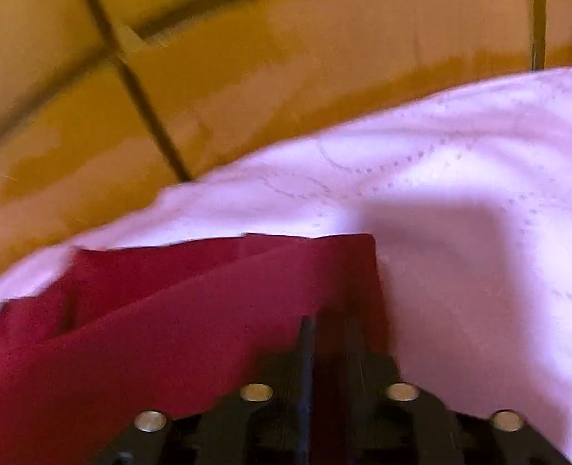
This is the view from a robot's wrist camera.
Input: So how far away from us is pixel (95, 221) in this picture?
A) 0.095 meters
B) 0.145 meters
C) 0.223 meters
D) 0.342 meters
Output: D)
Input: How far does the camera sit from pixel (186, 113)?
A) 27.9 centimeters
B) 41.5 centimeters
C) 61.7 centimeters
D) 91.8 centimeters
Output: A)
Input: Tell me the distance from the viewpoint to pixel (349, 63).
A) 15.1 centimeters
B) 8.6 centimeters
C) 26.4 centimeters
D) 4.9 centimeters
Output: C)
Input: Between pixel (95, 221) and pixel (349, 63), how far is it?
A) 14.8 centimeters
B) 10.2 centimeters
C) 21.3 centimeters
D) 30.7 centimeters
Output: D)
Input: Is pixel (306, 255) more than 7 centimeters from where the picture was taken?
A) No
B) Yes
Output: B)
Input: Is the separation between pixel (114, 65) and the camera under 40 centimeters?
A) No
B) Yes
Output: B)
